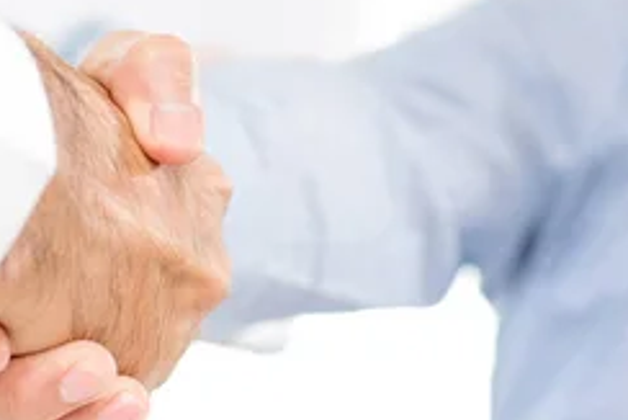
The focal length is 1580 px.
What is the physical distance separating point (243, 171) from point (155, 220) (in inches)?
8.6

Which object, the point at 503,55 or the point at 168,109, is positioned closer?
the point at 168,109

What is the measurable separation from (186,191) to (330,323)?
0.76 m

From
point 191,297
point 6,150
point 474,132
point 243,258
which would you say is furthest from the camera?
point 474,132

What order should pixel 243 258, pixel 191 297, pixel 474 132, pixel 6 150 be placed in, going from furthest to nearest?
1. pixel 474 132
2. pixel 243 258
3. pixel 191 297
4. pixel 6 150

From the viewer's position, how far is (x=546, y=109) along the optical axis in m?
1.08

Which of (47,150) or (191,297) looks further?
(191,297)

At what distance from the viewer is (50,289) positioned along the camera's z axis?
0.53 metres

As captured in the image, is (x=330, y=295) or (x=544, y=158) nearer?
(x=330, y=295)

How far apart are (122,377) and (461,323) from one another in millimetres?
858

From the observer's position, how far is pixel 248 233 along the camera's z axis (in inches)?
32.8

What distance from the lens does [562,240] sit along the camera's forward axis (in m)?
1.09

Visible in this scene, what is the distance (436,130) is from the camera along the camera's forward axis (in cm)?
101

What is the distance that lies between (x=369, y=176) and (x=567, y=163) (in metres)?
0.21

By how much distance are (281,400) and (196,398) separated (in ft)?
0.25

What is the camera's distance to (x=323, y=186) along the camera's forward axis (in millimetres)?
887

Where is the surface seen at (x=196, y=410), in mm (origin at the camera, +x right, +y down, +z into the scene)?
(-99, 170, 1358)

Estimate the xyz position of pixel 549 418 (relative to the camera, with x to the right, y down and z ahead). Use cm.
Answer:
(15, 13, 102)

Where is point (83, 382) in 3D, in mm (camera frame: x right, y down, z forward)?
(-82, 61, 569)

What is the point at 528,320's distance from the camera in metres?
1.10

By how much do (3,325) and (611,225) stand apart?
62 cm

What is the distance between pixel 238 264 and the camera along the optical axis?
826 millimetres

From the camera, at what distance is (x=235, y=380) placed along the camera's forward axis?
1.39 meters
